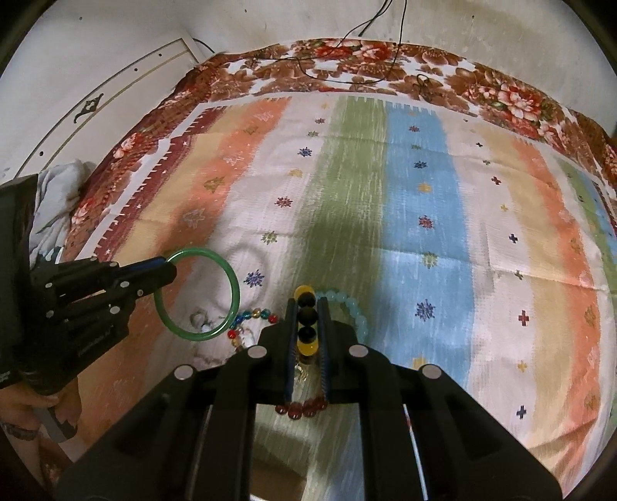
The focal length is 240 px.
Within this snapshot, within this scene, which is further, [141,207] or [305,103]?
[305,103]

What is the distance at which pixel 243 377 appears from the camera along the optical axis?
6.0 centimetres

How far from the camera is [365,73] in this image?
537 mm

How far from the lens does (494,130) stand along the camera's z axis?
38.3cm

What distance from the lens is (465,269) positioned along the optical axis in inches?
9.19

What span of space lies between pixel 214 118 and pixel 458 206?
22.54 inches

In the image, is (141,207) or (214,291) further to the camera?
(141,207)

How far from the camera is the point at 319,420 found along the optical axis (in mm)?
177

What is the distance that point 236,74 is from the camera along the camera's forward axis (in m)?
0.63

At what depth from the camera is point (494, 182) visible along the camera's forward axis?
0.30 meters

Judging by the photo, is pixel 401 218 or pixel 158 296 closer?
pixel 158 296

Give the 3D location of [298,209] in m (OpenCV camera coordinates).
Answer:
(-0.014, -0.051, 0.307)

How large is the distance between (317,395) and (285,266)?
14.2 cm

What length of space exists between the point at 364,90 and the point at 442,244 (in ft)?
1.49

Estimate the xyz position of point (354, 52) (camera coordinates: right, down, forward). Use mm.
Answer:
(161, -691, 607)

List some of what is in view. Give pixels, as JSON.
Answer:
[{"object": "yellow-and-black bead bracelet", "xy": [307, 316]}]

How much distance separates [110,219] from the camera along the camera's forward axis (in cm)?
35.6

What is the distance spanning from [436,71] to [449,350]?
2.569 feet
